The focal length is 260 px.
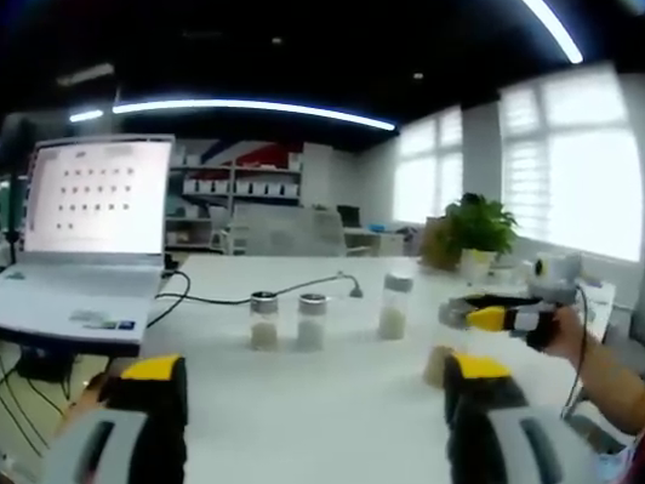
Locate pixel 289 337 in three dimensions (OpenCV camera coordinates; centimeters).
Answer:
(-6.1, 17.6, 44.1)

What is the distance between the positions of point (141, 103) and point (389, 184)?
4460mm

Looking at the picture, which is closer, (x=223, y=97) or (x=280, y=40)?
(x=280, y=40)

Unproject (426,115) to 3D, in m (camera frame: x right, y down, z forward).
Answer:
(1.658, -2.015, 3.452)

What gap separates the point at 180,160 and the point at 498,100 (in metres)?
5.52

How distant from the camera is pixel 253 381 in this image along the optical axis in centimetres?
30.1

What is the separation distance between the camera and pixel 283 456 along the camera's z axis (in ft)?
0.59

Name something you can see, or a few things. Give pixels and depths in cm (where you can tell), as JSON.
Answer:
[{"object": "laptop", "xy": [86, 233]}, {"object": "white table", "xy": [323, 427], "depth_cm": 22.8}]

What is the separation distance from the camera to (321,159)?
5.26 m

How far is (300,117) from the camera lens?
501.0 centimetres

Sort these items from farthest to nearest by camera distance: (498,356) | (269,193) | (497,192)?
(269,193), (497,192), (498,356)

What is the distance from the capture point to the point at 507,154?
216.6 cm

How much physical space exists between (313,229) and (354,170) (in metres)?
4.15

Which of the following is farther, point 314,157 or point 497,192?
point 314,157

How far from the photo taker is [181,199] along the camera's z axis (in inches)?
180.23

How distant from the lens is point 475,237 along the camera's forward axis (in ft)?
3.14

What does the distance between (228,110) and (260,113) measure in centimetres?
68.3

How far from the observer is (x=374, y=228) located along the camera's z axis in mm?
3791
